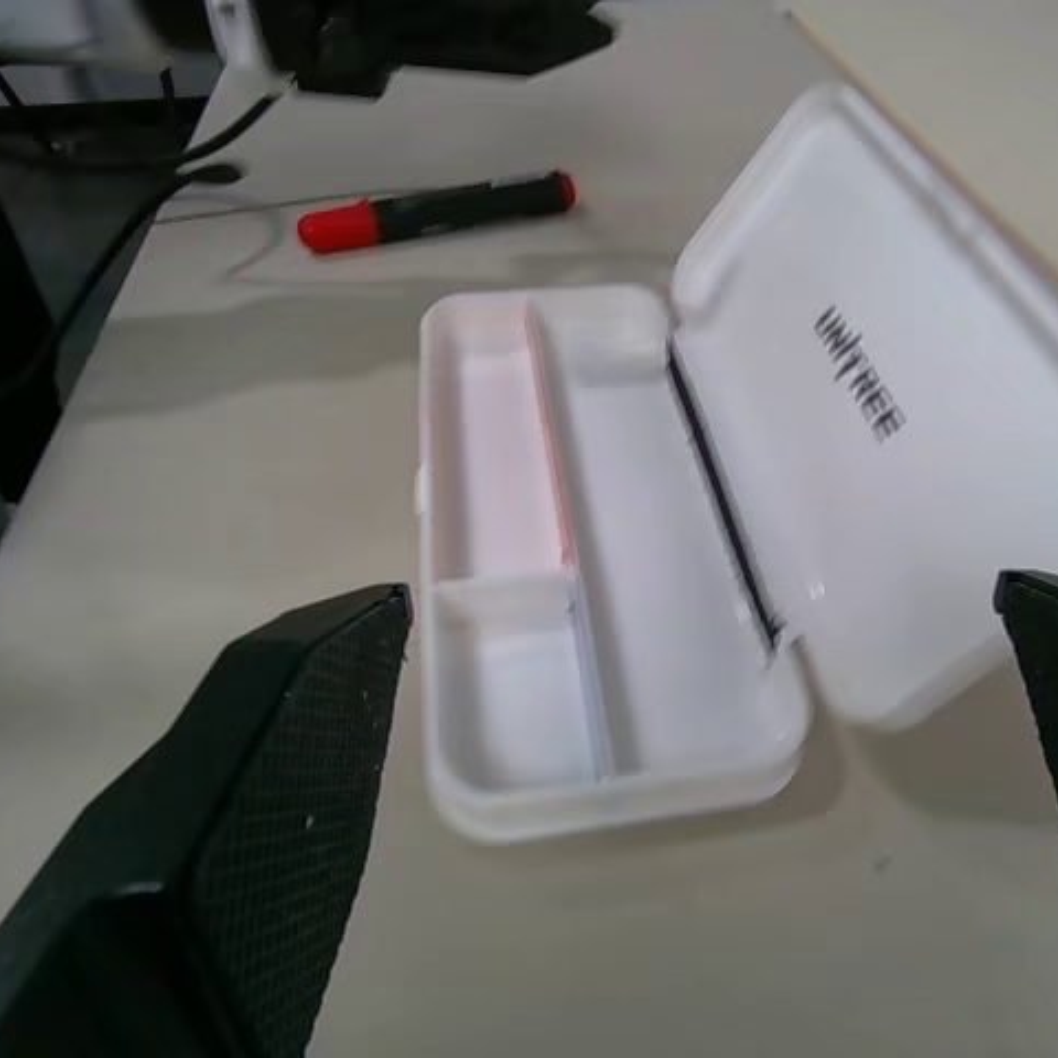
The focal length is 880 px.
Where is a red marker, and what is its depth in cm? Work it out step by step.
Location: (435, 212)
Endpoints: (298, 237), (574, 188)
Size in pixels = √((574 - 298)² + (237 - 188)²) = 280 px
Physical size ≈ 12.1 cm
Depth = focal length · physical size / size in pixels = 880 · 12.1 / 280 = 38.0 cm
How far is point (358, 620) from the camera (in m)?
0.09
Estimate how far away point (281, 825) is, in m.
0.07
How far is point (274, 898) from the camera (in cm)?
6.4
